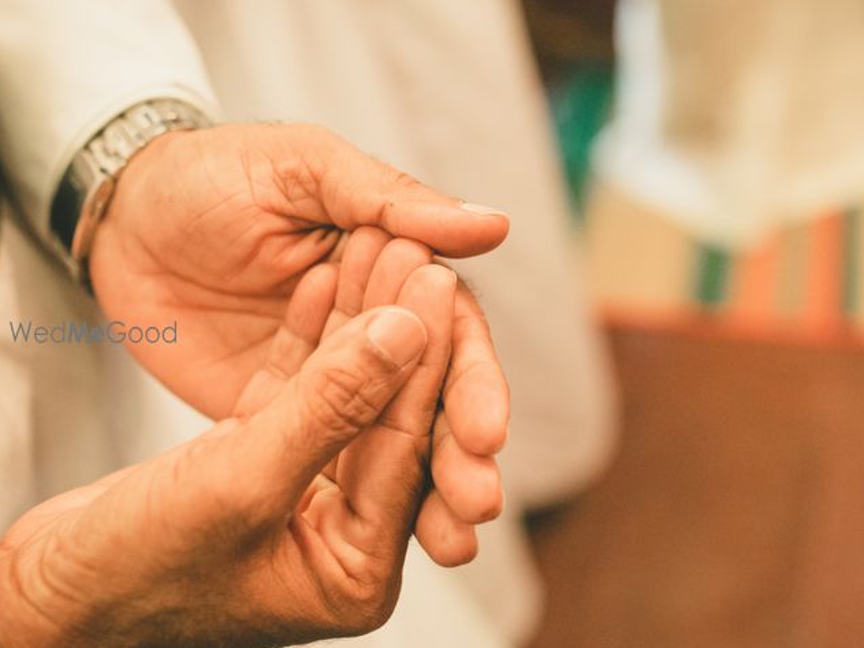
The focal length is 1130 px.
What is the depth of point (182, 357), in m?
0.386
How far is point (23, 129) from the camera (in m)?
0.387
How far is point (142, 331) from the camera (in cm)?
39.1
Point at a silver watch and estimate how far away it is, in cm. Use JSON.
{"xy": [107, 170], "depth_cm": 38.5}
